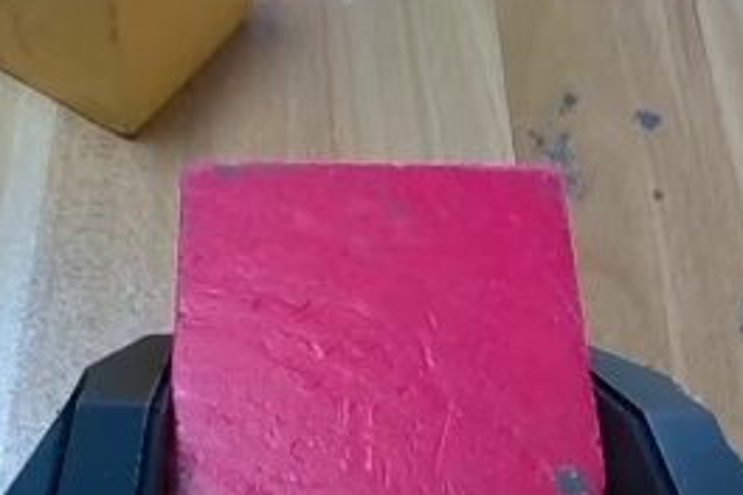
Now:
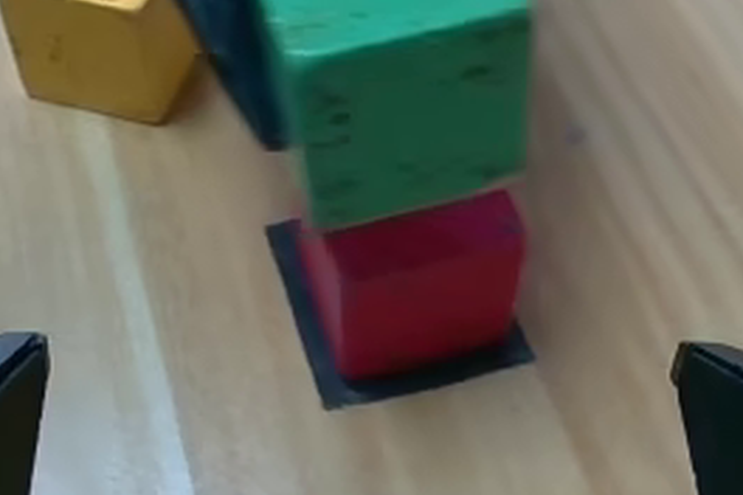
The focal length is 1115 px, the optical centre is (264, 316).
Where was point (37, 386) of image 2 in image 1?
on the gripper
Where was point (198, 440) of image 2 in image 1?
out of view
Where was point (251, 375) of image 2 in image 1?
out of view
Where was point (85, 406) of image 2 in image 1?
out of view
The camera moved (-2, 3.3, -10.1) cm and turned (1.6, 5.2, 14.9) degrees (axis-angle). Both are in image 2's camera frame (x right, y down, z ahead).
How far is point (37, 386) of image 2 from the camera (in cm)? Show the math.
In image 1: it moves with the camera, so can't triangulate
Estimated depth ≈ 11.7 cm
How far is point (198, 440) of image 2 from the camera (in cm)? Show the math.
In image 1: out of view, so can't triangulate
Estimated depth ≈ 24.2 cm
